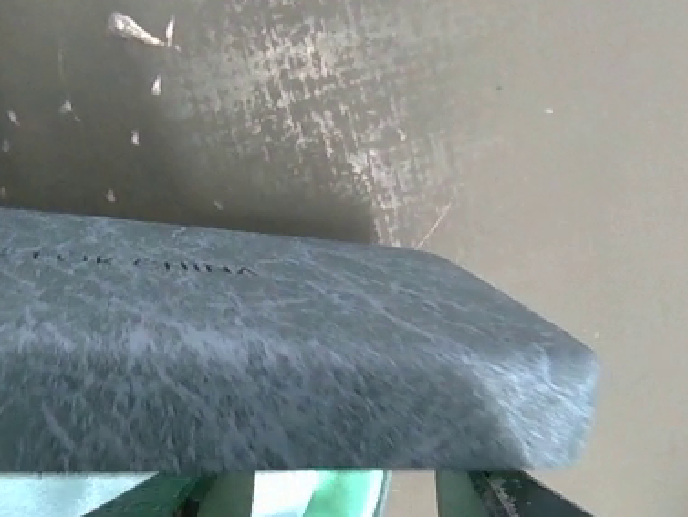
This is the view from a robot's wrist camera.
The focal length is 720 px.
Seen from the camera, point 227,309 lies at a depth of 0.098 metres.
Seen from the camera, point 475,55 lies at a depth of 0.171 metres.
Seen from the camera, point 531,508 lies at a depth of 0.092 metres.
Seen from the camera, point 396,305 lies at a depth of 0.115 metres.
